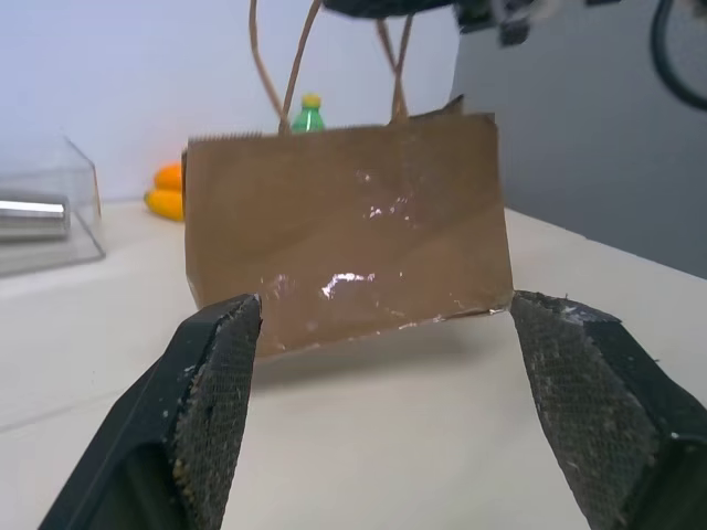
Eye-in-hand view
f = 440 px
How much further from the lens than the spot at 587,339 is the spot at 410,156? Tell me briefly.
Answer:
21.0 centimeters behind.
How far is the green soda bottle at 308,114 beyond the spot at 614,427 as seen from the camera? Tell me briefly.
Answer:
56.9 centimeters farther.
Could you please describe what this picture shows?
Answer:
A robot gripper's two dark fingers are in front of a brown paper bag with handles on a white surface, with a green bottle, some yellow and orange objects and a clear container in the background.
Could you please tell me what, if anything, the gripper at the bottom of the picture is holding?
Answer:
Nothing between its fingers.
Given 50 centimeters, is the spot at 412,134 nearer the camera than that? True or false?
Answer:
true
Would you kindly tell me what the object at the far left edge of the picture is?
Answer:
It is a clear, see-through container with a shiny silver cylinder in it.
